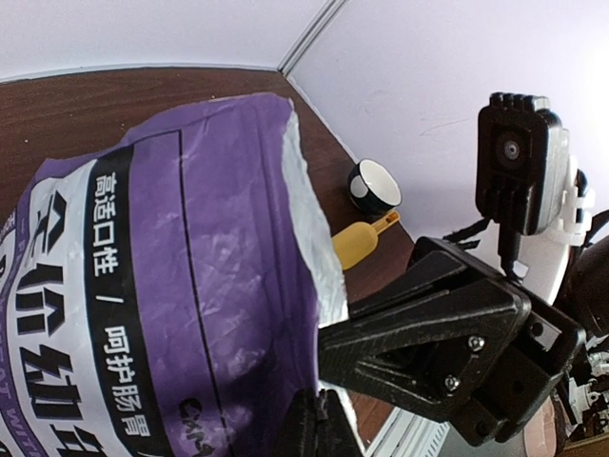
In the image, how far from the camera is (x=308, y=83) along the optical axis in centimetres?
77.8

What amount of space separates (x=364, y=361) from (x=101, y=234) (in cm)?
9.9

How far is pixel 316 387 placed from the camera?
8.3cm

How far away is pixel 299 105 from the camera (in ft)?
2.324

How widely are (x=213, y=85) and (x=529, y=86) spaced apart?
628mm

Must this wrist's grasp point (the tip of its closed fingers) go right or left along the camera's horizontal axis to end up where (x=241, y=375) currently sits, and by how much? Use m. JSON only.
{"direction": "left", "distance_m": 0.021}

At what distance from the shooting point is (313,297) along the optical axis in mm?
89

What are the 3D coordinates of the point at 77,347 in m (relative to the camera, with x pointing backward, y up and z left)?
(-0.071, -0.031, 0.067)

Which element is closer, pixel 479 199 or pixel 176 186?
pixel 176 186

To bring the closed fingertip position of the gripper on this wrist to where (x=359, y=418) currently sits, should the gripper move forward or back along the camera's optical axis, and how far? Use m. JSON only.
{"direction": "forward", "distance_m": 0.284}

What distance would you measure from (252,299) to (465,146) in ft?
2.172

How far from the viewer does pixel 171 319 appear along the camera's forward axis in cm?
8.1

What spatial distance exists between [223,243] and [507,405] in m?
0.133

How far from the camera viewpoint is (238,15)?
531 mm

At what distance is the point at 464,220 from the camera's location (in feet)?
2.173

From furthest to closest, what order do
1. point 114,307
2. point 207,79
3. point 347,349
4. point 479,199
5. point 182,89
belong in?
point 207,79 > point 182,89 > point 479,199 > point 347,349 > point 114,307

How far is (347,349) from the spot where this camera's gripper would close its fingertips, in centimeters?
2.1

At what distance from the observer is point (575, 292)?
0.455ft

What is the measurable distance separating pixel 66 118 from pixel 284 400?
0.463m

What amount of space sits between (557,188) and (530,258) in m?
0.036

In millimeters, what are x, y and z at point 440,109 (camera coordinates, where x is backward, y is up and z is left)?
(-616, 279, -276)

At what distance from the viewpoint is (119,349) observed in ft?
0.245

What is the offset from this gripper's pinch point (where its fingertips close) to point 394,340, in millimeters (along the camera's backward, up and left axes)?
(-7, 19, -26)

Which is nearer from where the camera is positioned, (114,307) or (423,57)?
(114,307)

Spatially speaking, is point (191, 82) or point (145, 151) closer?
point (145, 151)

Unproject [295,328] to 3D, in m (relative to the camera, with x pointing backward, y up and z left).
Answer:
(-0.088, -0.025, 0.005)

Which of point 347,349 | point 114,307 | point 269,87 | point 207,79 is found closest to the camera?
point 114,307
